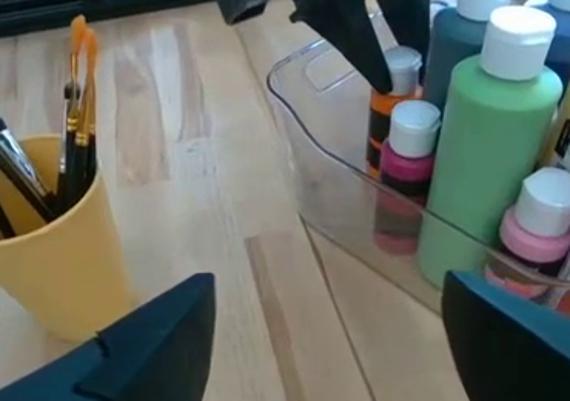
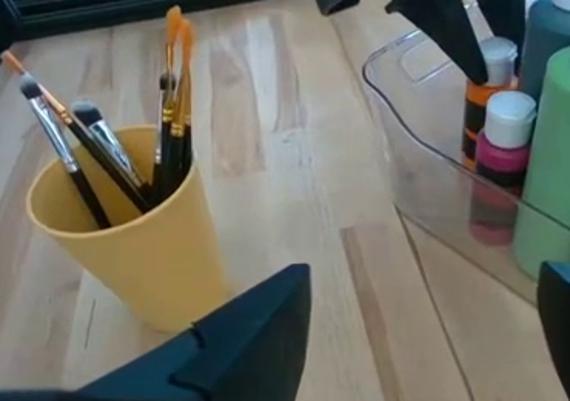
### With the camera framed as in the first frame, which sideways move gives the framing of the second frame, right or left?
Left.

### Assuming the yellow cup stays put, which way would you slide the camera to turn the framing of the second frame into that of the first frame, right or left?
Right.

